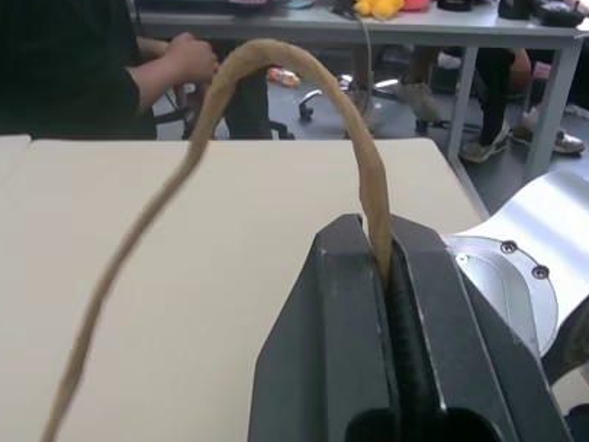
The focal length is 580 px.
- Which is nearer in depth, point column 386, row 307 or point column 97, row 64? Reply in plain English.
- Of point column 386, row 307 and point column 97, row 64, the shallower in depth is point column 386, row 307.
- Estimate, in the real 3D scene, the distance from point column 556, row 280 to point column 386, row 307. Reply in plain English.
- The actual distance between point column 556, row 280 and point column 386, row 307 is close to 14.1 centimeters.
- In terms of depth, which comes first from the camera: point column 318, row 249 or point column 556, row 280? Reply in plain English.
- In the depth comparison of point column 318, row 249 and point column 556, row 280, the closer one is point column 318, row 249.
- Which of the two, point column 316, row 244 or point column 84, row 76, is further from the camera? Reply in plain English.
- Of point column 316, row 244 and point column 84, row 76, the one sitting further away is point column 84, row 76.
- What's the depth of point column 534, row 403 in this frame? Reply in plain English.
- The depth at point column 534, row 403 is 6.2 centimeters.
